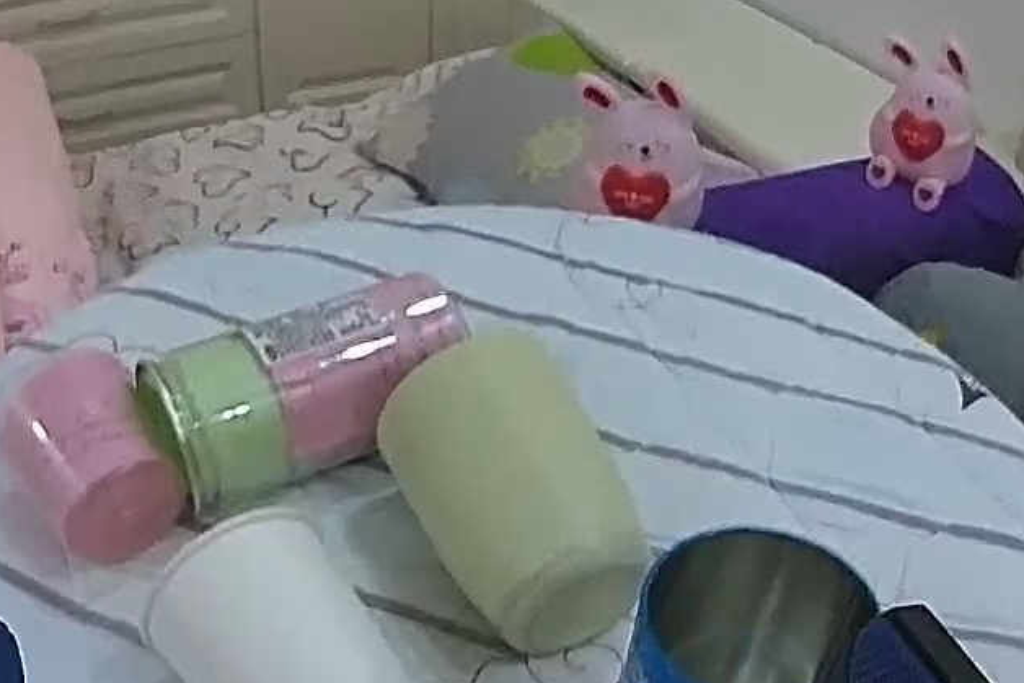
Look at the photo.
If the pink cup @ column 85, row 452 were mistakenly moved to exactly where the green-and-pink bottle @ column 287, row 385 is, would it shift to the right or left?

right

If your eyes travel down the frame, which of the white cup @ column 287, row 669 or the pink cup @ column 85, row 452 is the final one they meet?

the white cup

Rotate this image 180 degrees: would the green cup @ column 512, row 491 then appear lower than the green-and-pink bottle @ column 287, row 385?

no

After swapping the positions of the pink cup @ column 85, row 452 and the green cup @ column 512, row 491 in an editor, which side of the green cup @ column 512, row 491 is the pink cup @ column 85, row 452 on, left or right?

right

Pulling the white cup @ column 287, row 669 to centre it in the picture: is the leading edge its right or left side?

right

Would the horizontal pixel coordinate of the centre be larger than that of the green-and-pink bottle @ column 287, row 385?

yes

